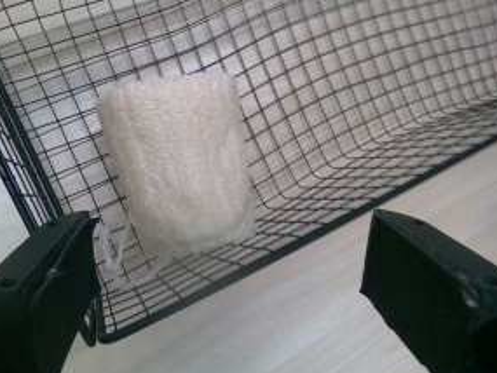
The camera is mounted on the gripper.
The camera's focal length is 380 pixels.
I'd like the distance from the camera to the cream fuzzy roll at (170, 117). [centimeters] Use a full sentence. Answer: The cream fuzzy roll at (170, 117) appears at a camera distance of 15.0cm.
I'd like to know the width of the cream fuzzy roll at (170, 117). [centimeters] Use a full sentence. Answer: The true width of the cream fuzzy roll at (170, 117) is 5.4cm.
